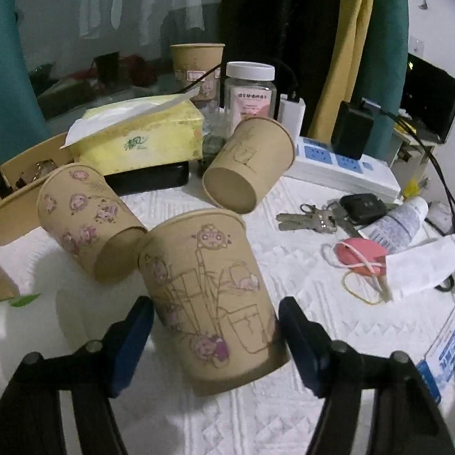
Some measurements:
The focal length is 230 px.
If the brown paper cup at (x=197, y=264) and the white cup at (x=33, y=322) traded places, would the white cup at (x=33, y=322) then be on the right or left of the brown paper cup at (x=197, y=264) in the photo?
1. right
2. left
1
Reading the image from left to right, which do you come to first, the brown paper cup at (x=197, y=264) or the white cup at (x=33, y=322)?
1. the brown paper cup
2. the white cup
2
